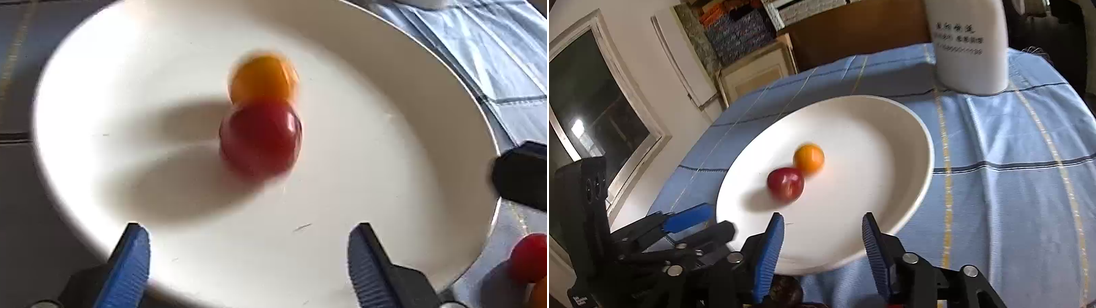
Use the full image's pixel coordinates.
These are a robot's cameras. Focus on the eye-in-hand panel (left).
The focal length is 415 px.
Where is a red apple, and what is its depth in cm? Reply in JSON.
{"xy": [261, 138], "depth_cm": 18.6}
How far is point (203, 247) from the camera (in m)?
0.173
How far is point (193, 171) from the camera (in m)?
0.206
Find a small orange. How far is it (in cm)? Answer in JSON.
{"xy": [264, 77], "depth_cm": 21.3}
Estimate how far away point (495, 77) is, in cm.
33.7
